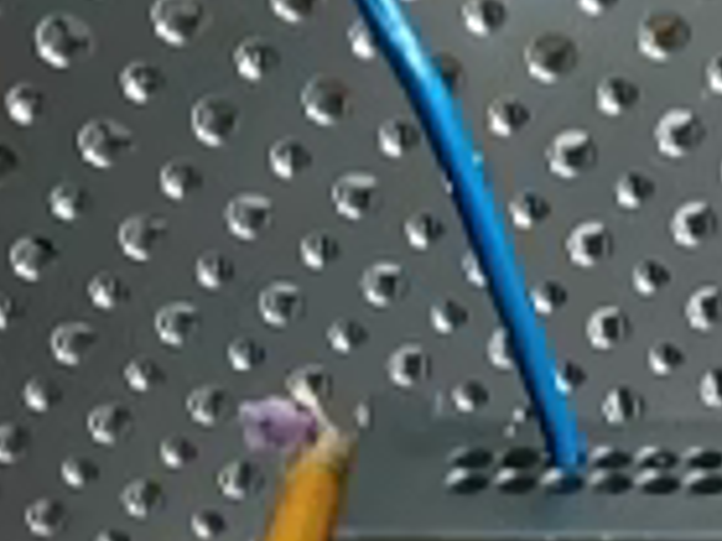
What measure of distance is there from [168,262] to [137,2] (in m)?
0.05

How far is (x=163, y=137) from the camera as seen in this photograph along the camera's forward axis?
0.28 metres

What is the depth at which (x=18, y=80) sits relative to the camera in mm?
280

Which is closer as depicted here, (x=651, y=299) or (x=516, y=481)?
(x=516, y=481)

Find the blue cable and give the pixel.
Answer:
[371,13]

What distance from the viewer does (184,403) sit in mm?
318

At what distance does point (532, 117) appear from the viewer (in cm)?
27.9

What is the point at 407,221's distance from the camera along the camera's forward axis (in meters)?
0.29

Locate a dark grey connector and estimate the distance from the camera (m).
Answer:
(605, 507), 0.123 m

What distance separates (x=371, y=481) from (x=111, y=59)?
164 mm

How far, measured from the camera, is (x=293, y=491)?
0.447 feet

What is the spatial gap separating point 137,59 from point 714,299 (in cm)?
11.8

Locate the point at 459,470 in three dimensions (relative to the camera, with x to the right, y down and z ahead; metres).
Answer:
(0.008, 0.017, 0.129)

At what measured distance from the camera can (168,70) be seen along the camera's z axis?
277 millimetres

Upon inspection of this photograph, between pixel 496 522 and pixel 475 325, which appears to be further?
pixel 475 325

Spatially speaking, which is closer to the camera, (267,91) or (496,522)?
(496,522)

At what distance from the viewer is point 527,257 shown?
296 millimetres

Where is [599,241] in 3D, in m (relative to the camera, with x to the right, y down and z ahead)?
(0.046, -0.006, 0.297)
